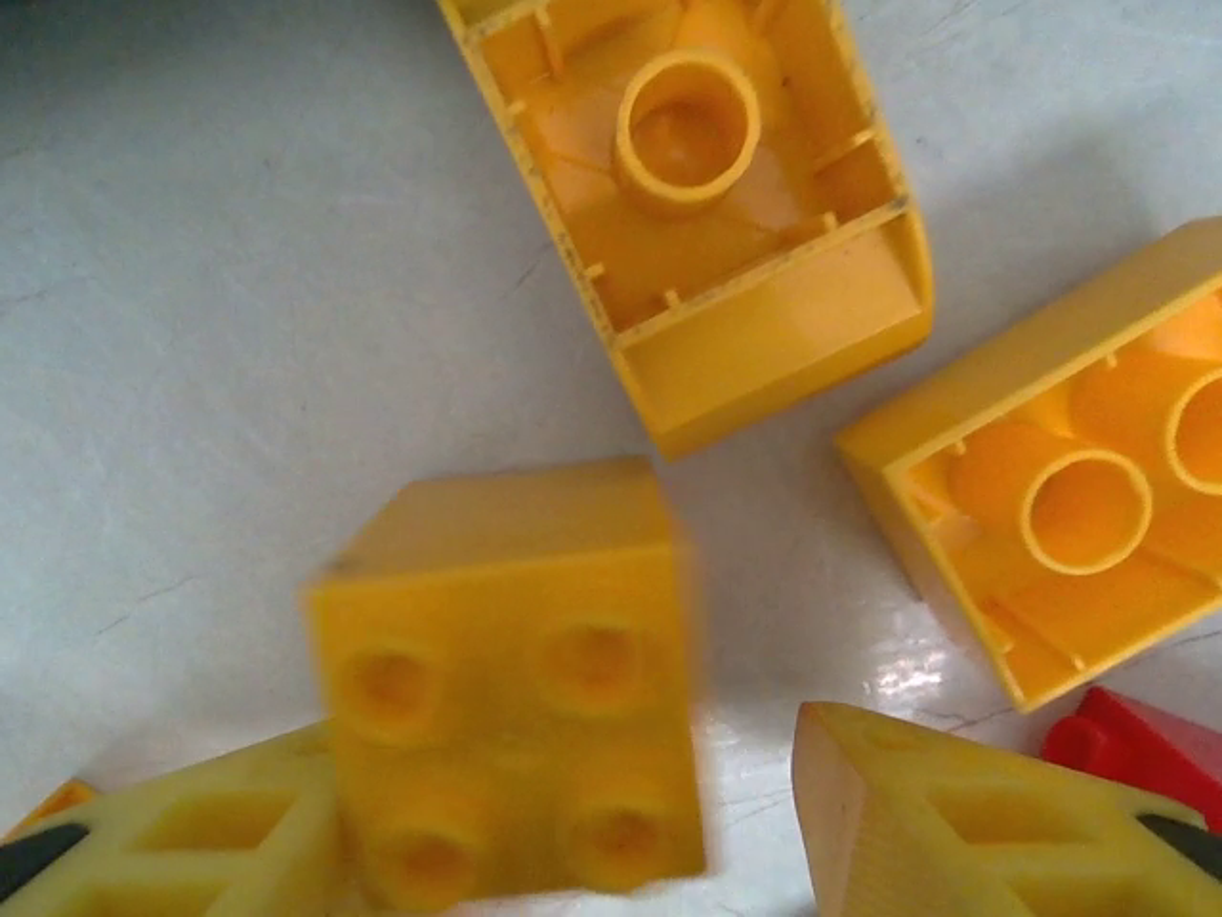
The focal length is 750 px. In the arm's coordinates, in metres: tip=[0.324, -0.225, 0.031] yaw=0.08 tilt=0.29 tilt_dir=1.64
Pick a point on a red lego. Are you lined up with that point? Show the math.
Red lego: at (1121, 740)
Spot straight below the gripper: (606, 744)
Gap right in the image ≈ 0.064 m
Gap up in the image ≈ 0.000 m
Image right, in the arm's axes = (cos(yaw), sin(yaw)) = (cos(0.08), sin(0.08)) = (0.997, 0.080)
Image up, in the arm's axes = (-sin(yaw), cos(yaw)) = (-0.080, 0.997)
Move = gap right × image right + gap up × image up = 0.064 × (0.997, 0.080) + 0.000 × (-0.080, 0.997) = (0.064, 0.005) m
Goal = tip + move = (0.324, -0.225) + (0.064, 0.005) = (0.388, -0.220) m
Length of the move = √(0.064² + 0.005²) = 0.064 m
Lined up (within 0.02 m)? 0.064 ≥ 0.02, so no
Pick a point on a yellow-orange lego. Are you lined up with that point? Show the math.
Yellow-orange lego: at (701, 148)
Spot straight below the gripper: (606, 744)
Gap right in the image ≈ 0.011 m
Gap up in the image ≈ 0.069 m
Image right, in the arm's axes = (cos(yaw), sin(yaw)) = (cos(0.08), sin(0.08)) = (0.997, 0.080)
Image up, in the arm's axes = (-sin(yaw), cos(yaw)) = (-0.080, 0.997)
Move = gap right × image right + gap up × image up = 0.011 × (0.997, 0.080) + 0.069 × (-0.080, 0.997) = (0.005, 0.070) m
Goal = tip + move = (0.324, -0.225) + (0.005, 0.070) = (0.329, -0.155) m
Length of the move = √(0.005² + 0.070²) = 0.070 m
Lined up (within 0.02 m)? 0.070 ≥ 0.02, so no
